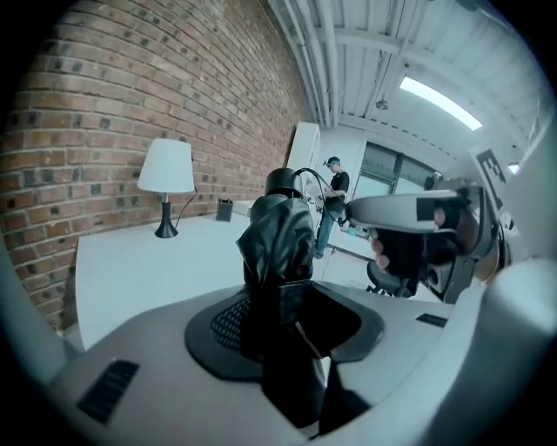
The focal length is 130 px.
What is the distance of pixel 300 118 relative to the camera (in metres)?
1.615

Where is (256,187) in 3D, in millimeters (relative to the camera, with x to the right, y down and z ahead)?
(-229, -318, 1256)

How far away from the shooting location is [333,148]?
94.70 inches

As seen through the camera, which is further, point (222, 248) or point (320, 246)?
point (320, 246)

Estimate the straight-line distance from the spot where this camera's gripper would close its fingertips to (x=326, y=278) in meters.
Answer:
1.843

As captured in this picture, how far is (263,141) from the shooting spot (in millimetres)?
1075

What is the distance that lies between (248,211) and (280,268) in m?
0.901

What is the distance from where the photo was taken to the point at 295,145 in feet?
4.975

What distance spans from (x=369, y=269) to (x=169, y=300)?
5.489 ft

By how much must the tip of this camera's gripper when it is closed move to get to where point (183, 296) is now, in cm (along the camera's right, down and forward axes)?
(-23.3, 12.5, 13.0)

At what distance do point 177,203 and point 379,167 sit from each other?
11.295ft

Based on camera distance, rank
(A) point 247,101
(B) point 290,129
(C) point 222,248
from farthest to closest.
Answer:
(B) point 290,129 → (A) point 247,101 → (C) point 222,248

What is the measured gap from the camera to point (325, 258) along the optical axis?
2.254 meters

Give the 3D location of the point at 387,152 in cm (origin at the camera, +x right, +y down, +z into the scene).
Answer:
(240.4, -151.9, 224.4)

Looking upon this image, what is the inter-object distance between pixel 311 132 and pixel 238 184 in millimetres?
1160

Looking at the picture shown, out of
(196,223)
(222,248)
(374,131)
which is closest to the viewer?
(222,248)

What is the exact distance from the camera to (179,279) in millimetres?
282

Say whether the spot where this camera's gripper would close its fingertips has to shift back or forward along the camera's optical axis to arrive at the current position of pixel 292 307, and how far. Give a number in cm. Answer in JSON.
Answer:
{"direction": "back", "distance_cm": 2.2}

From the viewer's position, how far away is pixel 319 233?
84.29 inches

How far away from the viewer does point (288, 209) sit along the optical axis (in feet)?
0.334

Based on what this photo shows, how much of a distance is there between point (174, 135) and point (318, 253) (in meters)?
2.284

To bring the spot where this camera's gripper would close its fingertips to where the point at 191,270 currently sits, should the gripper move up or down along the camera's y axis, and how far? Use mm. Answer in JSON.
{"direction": "down", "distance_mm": 93}

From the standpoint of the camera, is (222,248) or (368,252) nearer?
(222,248)

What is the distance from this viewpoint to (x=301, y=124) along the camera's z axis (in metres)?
1.441

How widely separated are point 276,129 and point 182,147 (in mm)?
1125

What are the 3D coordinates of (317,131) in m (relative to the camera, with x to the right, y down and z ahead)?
(0.475, -1.118, 1.451)

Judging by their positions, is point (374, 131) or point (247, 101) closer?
point (247, 101)
